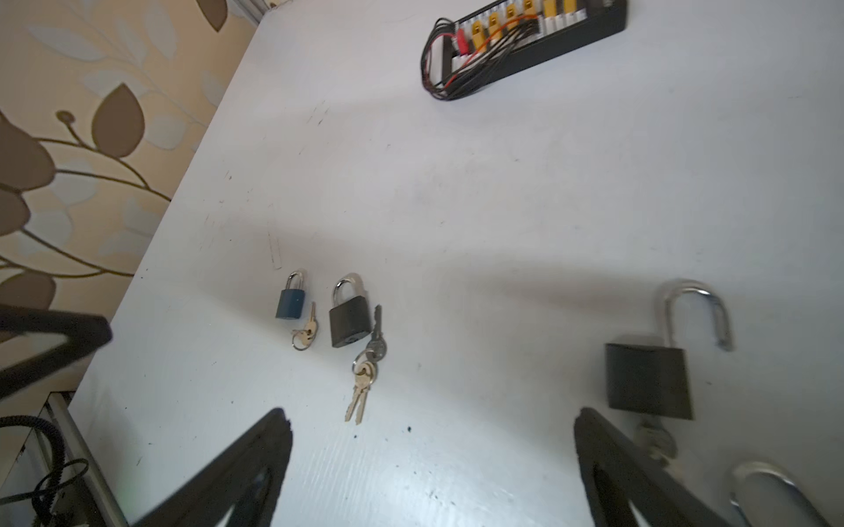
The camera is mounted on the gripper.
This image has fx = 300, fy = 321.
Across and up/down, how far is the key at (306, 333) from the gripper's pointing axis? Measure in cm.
left 10.6 cm and down 8.2 cm
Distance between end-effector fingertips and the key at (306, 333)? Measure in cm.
about 19.1 cm
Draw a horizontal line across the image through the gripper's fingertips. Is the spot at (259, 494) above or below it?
below
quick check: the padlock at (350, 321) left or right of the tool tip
left
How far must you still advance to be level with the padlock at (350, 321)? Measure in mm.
about 119 mm
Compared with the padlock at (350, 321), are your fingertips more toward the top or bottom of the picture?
bottom
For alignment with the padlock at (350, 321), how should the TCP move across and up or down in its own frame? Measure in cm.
left 6.1 cm and down 5.5 cm
